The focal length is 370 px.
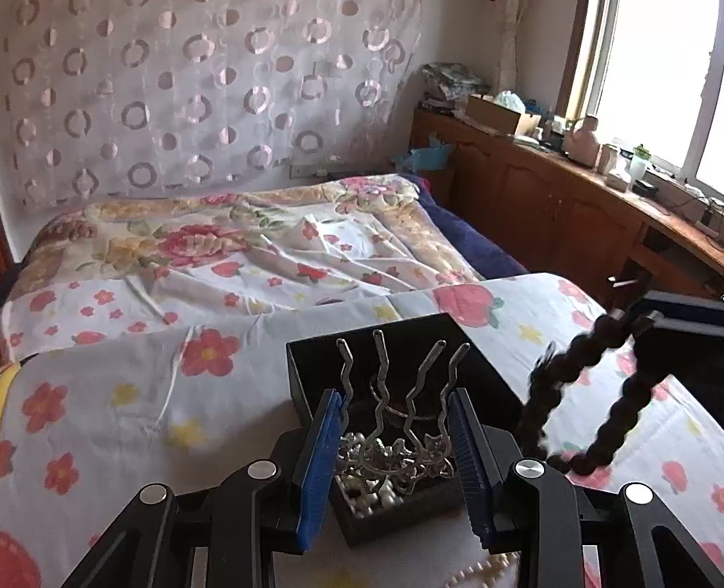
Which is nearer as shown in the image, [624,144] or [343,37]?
[624,144]

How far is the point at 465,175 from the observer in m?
1.814

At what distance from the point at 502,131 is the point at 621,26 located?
0.974 metres

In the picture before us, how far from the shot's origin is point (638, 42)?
114.2 cm

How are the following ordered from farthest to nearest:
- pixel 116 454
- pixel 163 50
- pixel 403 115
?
pixel 403 115 > pixel 163 50 > pixel 116 454

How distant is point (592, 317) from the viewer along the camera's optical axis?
15.75 inches

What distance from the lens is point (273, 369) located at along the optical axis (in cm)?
29.5

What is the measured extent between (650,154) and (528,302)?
1.406 metres

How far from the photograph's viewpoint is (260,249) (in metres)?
0.938

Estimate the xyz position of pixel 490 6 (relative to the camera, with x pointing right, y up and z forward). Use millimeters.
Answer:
(722, 1756, 1650)

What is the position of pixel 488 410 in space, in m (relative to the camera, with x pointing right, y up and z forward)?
(0.088, -0.081, 0.239)

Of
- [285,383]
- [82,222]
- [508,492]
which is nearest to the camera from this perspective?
[508,492]

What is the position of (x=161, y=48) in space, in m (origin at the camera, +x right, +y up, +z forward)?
(-0.981, 1.160, 1.286)

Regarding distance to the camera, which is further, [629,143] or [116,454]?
[629,143]

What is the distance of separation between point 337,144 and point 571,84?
1335mm

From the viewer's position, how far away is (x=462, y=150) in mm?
1791

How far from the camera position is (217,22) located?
133.3 cm

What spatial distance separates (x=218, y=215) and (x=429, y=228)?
677 mm

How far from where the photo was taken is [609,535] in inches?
2.14

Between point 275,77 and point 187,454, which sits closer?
point 187,454

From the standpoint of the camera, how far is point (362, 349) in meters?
0.259

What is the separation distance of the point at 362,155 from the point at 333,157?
17.7 centimetres

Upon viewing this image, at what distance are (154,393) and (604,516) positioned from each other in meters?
0.298
